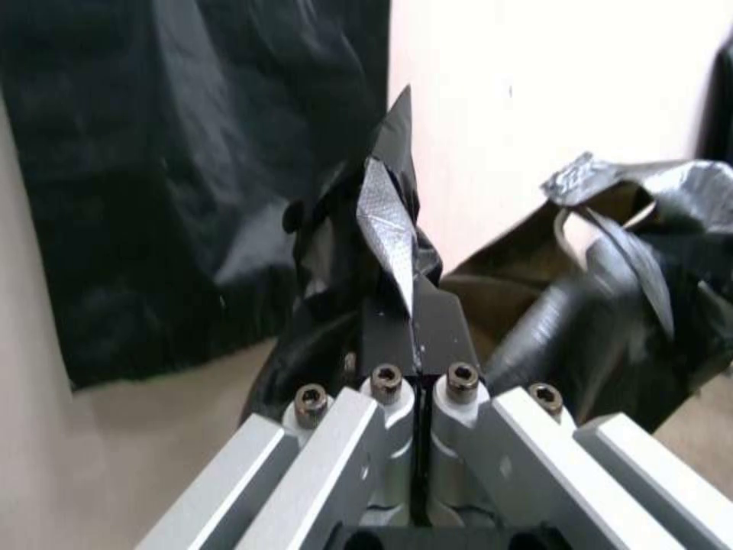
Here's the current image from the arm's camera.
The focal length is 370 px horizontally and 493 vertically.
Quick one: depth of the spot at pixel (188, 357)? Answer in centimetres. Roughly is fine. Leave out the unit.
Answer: 31
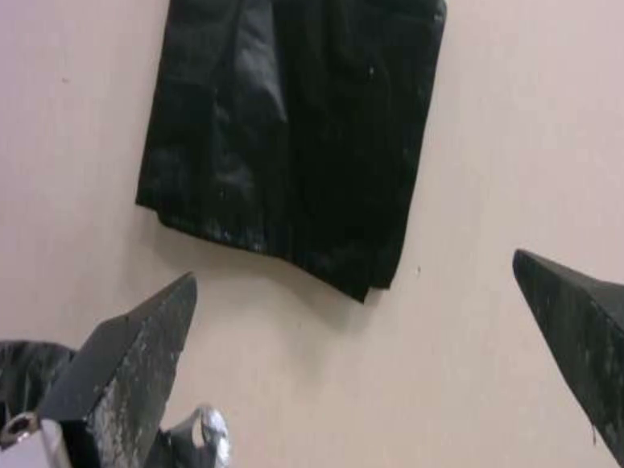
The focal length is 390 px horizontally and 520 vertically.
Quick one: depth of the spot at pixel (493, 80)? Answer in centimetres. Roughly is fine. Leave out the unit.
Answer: 44
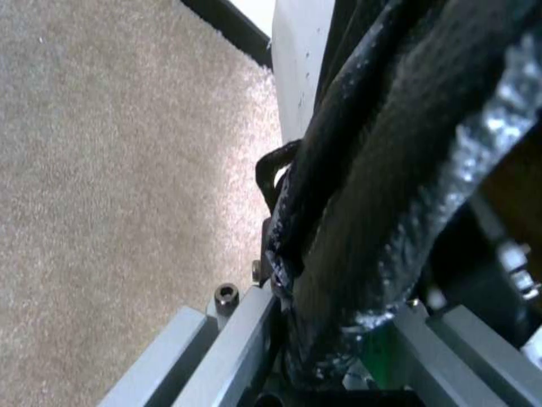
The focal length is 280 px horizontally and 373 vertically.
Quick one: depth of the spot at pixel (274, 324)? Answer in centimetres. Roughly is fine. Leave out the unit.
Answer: 9
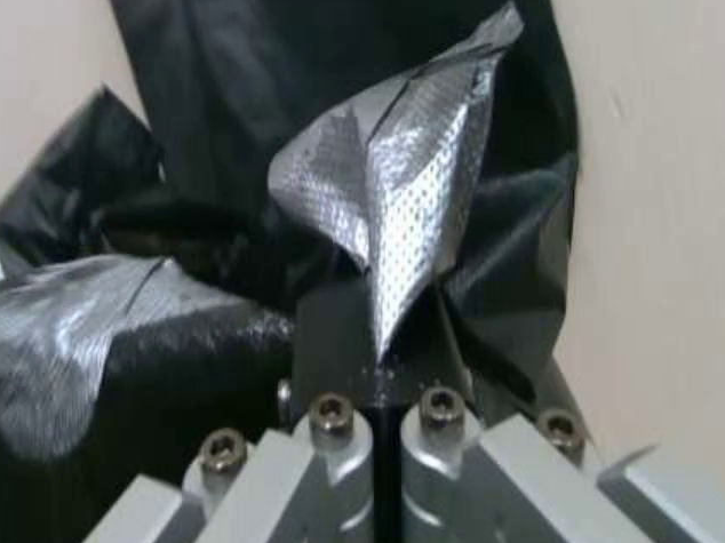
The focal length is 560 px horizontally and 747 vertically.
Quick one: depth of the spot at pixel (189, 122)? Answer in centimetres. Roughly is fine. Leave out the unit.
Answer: 44
